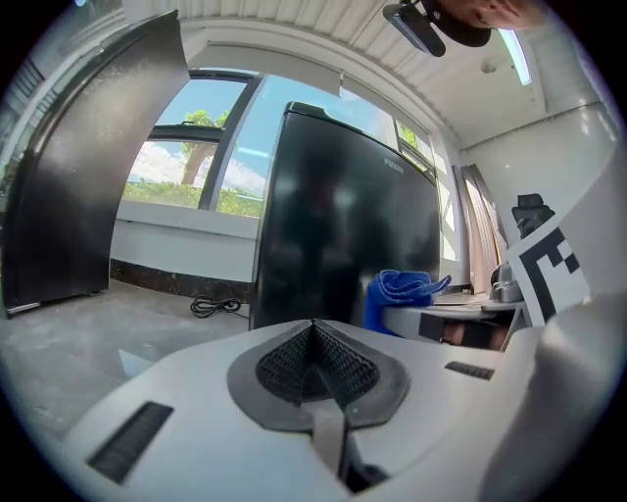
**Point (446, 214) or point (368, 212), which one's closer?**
Point (368, 212), by the look of it.

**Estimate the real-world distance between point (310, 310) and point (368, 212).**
I'd say 16.7 centimetres.

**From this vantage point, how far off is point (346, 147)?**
It's 20.8 centimetres away.

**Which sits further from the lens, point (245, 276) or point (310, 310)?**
Point (245, 276), I'd say.

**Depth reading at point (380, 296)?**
I'd estimate 14.0 centimetres.

